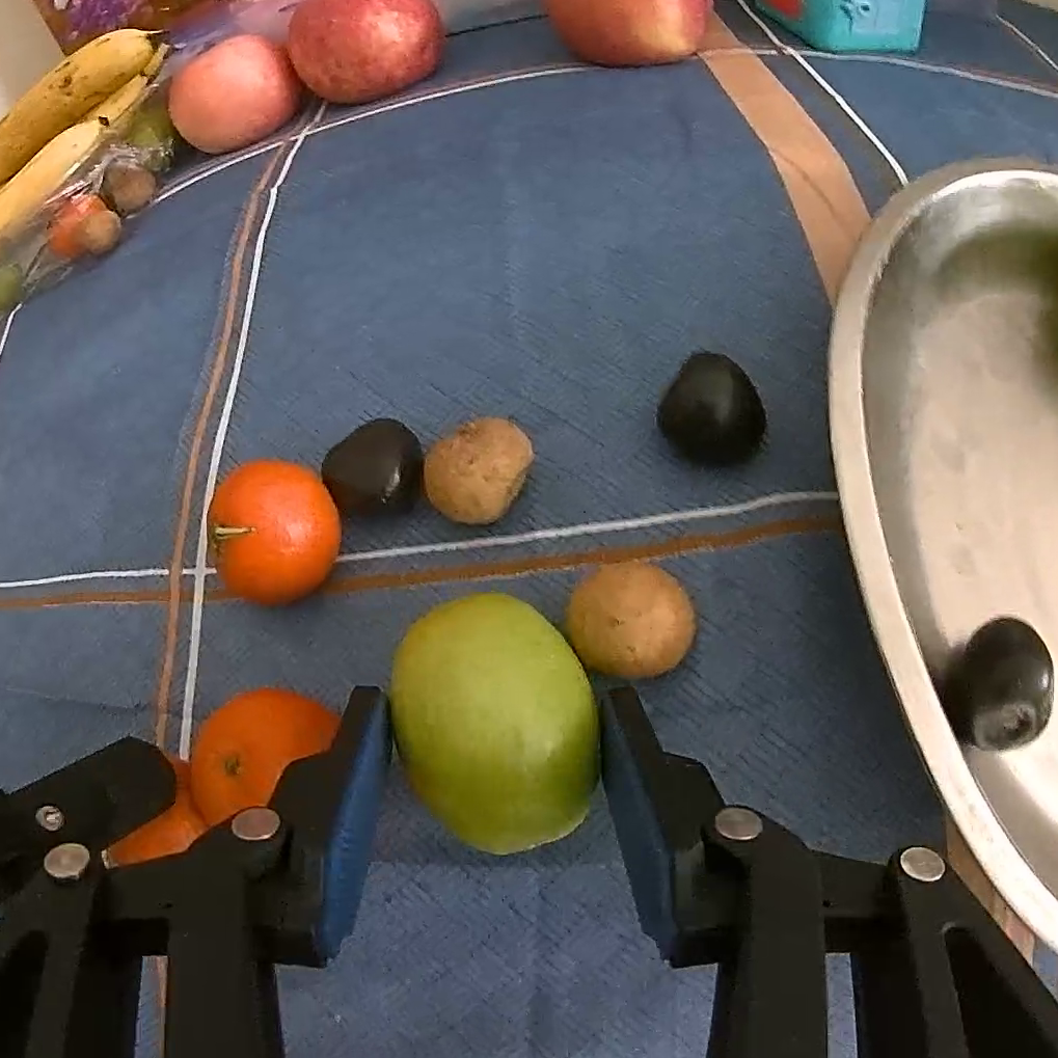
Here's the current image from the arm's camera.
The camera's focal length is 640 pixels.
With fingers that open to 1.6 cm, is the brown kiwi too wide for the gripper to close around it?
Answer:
yep
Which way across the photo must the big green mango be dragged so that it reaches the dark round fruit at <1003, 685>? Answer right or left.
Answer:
right
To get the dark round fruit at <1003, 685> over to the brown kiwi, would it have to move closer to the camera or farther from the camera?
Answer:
farther
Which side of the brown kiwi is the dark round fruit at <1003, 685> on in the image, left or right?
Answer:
right
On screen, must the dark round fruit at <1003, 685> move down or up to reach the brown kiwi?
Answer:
up
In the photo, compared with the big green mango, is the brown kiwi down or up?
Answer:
up
